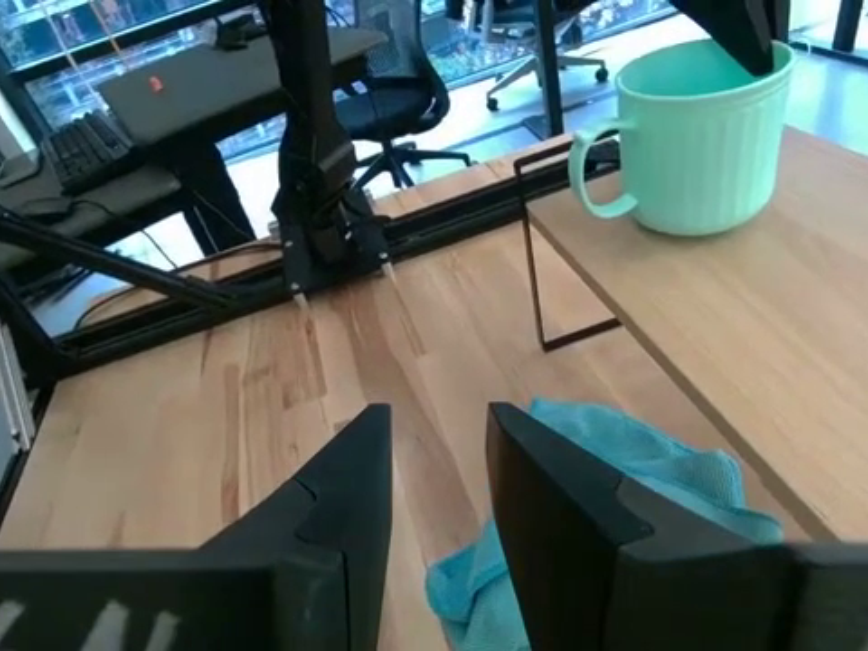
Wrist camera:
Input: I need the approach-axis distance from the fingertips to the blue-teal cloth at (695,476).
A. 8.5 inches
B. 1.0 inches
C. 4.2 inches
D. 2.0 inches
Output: A. 8.5 inches
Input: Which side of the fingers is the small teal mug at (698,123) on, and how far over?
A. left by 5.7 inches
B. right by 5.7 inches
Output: B. right by 5.7 inches
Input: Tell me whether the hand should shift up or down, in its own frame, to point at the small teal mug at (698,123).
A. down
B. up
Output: B. up
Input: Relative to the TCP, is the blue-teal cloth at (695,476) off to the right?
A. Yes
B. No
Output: A. Yes
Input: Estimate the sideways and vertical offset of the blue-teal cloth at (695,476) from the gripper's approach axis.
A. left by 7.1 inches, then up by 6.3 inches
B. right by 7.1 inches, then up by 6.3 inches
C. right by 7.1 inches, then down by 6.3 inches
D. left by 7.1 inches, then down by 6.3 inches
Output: C. right by 7.1 inches, then down by 6.3 inches
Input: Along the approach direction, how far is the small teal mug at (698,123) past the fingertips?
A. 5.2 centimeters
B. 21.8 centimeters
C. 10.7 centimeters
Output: B. 21.8 centimeters
